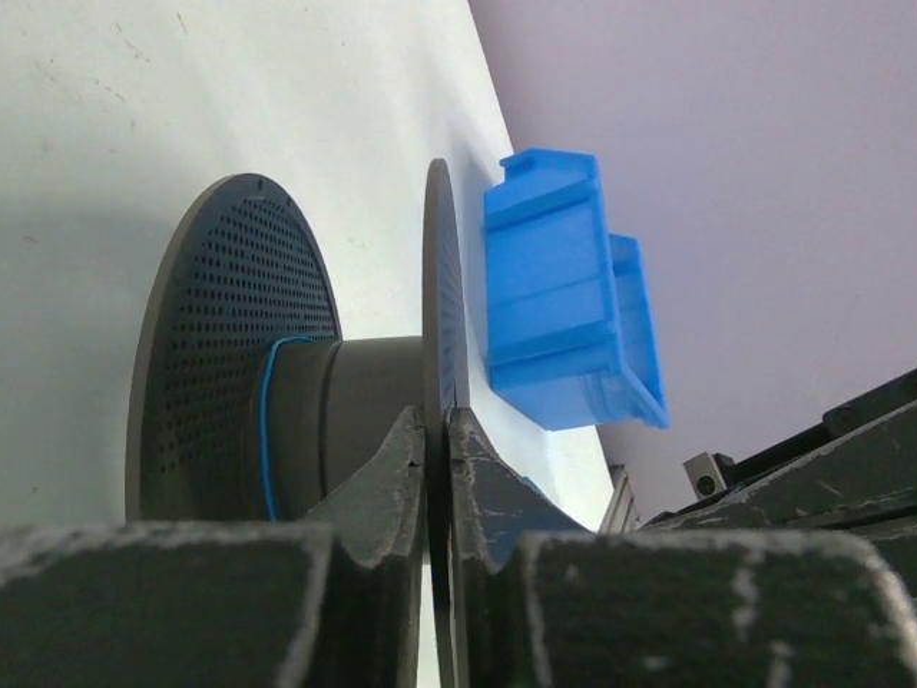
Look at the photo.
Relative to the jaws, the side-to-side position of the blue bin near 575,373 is 9.8 centimetres to the right.
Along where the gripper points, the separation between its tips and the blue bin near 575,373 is 20.1 centimetres.
